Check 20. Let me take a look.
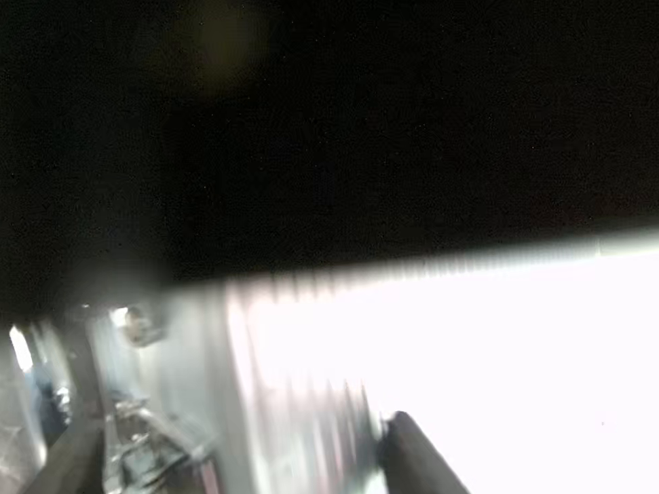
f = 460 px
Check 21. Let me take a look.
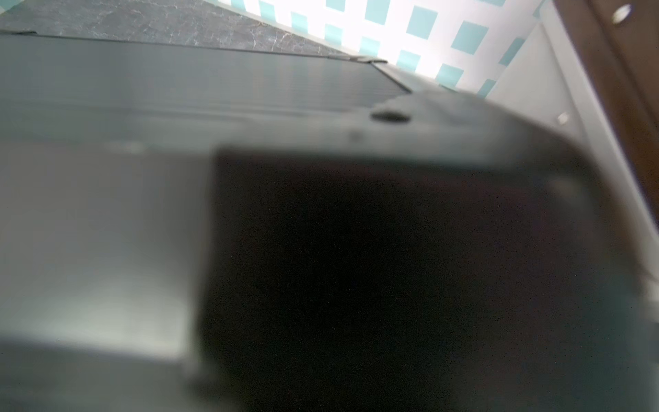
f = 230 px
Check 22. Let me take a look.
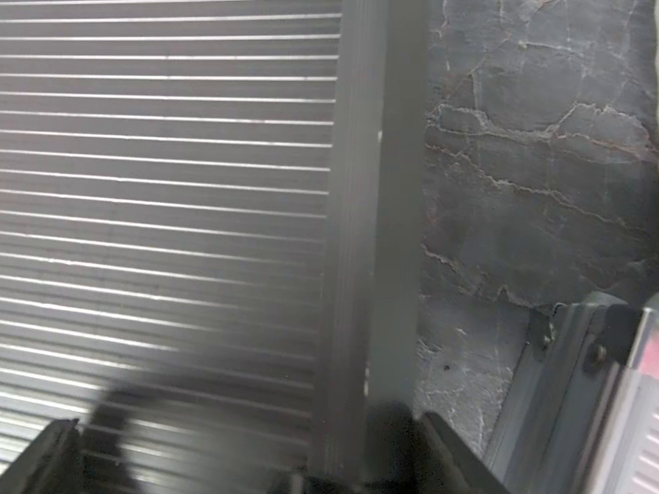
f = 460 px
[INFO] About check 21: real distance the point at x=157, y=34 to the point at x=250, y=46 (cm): 14.2
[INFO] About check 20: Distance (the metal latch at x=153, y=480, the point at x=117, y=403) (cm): 1.6
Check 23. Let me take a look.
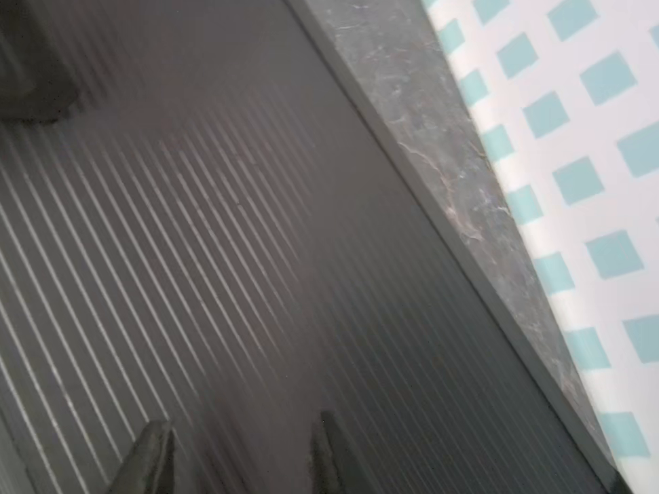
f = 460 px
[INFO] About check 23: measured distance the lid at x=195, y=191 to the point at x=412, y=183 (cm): 10.6
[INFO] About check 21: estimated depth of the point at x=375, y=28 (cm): 32.3
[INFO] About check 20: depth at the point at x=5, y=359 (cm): 9.6
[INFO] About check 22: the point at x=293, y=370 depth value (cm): 9.0
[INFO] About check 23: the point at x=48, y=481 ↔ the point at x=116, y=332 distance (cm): 3.6
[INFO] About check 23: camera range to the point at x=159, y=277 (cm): 13.5
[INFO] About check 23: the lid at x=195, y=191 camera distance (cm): 15.2
